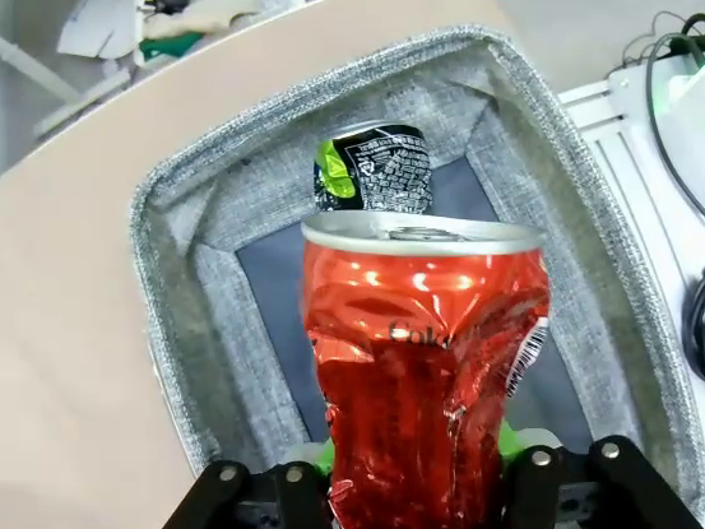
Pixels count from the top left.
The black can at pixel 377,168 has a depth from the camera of 24.1 cm.
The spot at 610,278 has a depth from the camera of 20.8 cm.
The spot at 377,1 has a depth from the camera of 30.5 cm.
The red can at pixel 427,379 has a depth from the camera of 8.5 cm.
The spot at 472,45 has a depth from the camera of 22.2 cm.
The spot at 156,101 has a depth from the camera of 32.0 cm.
